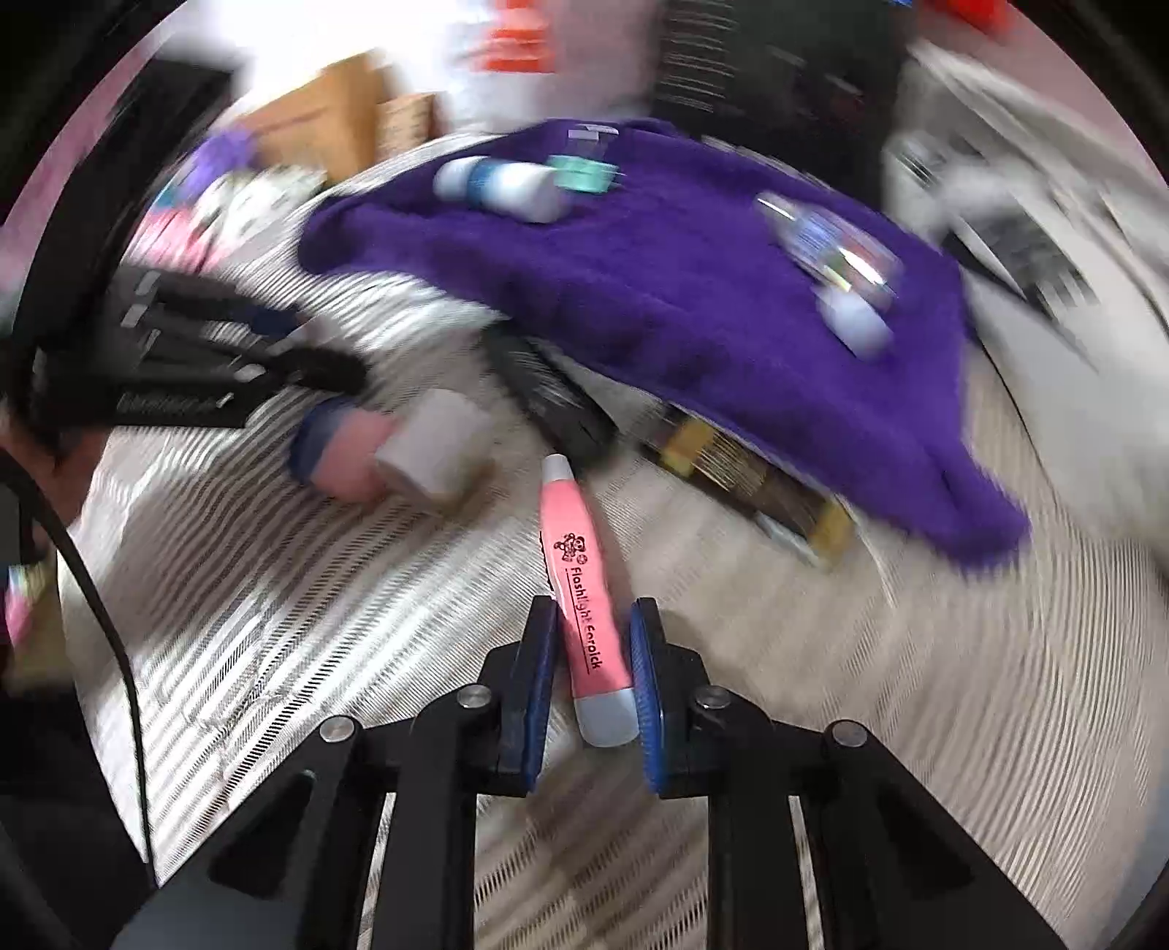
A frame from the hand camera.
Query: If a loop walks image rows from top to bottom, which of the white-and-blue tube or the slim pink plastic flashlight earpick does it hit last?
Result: the slim pink plastic flashlight earpick
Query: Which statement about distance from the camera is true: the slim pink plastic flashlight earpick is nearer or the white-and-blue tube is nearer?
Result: the slim pink plastic flashlight earpick is nearer
